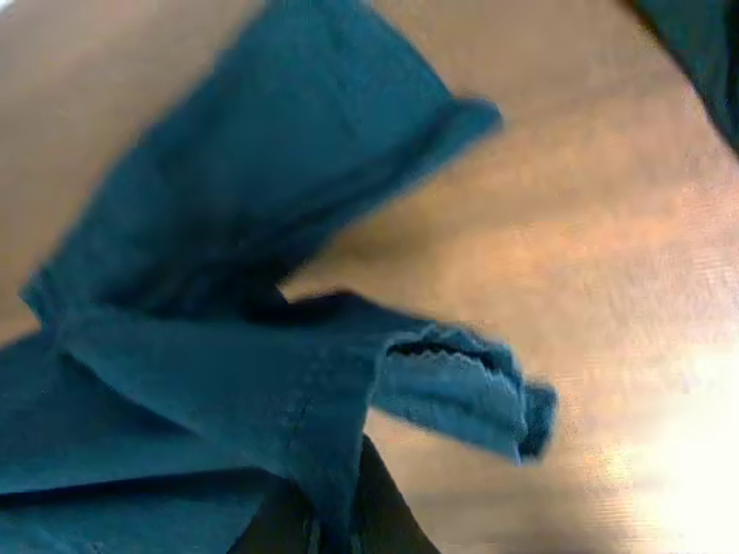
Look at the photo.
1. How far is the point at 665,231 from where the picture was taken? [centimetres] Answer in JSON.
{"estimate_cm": 33.7}
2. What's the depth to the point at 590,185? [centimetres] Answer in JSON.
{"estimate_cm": 35.3}
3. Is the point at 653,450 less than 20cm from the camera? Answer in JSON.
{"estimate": false}
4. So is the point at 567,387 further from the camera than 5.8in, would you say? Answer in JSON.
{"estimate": true}
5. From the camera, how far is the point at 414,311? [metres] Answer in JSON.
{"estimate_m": 0.393}
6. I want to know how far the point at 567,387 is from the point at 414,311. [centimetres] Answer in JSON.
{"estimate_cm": 11.9}
